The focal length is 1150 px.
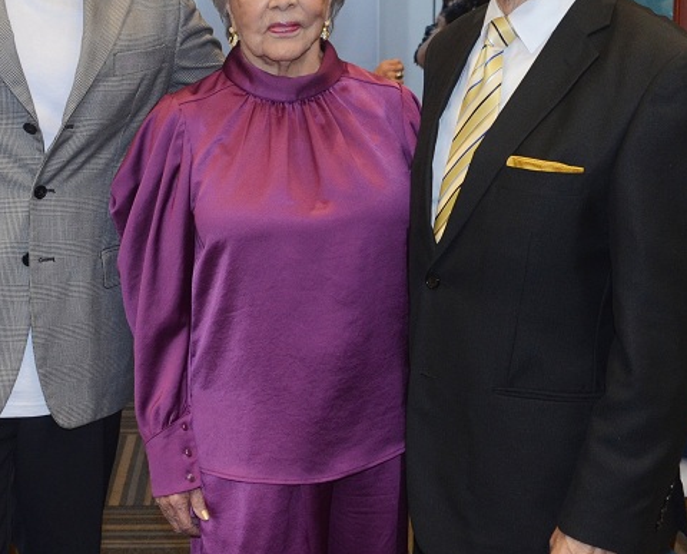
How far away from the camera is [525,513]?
4.82ft

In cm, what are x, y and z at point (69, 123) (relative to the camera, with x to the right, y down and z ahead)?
(-40, -23, 166)

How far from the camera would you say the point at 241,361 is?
164 cm

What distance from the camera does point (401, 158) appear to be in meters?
1.69

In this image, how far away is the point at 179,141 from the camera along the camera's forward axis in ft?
5.42

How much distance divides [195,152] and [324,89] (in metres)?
0.23

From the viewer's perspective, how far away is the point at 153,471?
1675mm

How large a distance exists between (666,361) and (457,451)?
1.01ft

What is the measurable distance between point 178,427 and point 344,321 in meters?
0.29

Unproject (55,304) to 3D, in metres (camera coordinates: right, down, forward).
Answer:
(-0.43, 0.04, 1.69)

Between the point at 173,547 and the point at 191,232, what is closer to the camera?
the point at 191,232

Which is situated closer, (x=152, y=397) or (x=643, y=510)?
(x=643, y=510)

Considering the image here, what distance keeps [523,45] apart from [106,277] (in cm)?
72

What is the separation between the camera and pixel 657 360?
1.32 metres

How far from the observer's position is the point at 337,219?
161 cm

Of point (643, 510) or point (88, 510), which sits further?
point (88, 510)

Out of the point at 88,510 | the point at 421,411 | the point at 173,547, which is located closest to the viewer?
the point at 421,411

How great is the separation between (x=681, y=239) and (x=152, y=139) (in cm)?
77

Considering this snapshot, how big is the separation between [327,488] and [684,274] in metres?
0.65

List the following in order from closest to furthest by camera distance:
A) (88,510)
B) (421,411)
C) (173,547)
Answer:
(421,411), (88,510), (173,547)

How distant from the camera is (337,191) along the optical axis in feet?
5.36

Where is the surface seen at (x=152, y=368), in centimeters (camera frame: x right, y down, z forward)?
(-28, 13, 166)

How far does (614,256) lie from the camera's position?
132 centimetres
